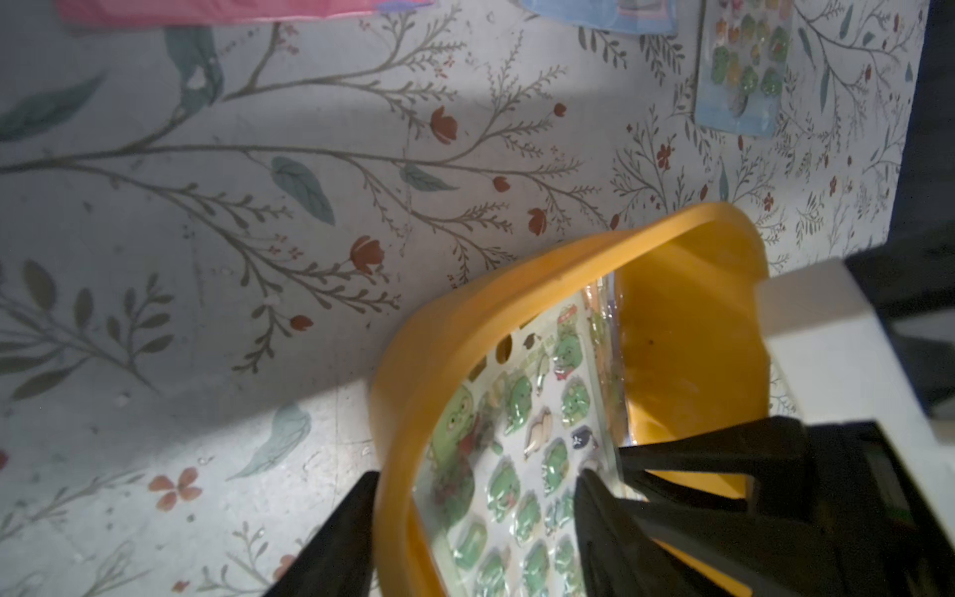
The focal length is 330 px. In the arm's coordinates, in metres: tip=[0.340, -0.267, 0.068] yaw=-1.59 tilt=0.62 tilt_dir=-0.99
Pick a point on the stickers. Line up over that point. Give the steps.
Stickers: at (517, 465)
Where the gripper would land: (461, 468)
Offset right in the image ≈ 0.024 m
Offset up in the image ≈ -0.009 m
Image right, in the arm's axes = (cos(yaw), sin(yaw)) = (cos(-1.59), sin(-1.59)) = (-0.019, -1.000)
Image up, in the arm's axes = (-sin(yaw), cos(yaw)) = (1.000, -0.019)
Move = offset right * image right + offset up * image up = 0.024 * (-0.019, -1.000) + (-0.009) * (1.000, -0.019) = (-0.009, -0.024) m
New position = tip + move = (0.340, -0.267) + (-0.009, -0.024) = (0.331, -0.291) m
Length of the move = sqrt((-0.009)^2 + (-0.024)^2) = 0.026 m
Already lined up (within 0.02 m)? 0.026 >= 0.02, so no
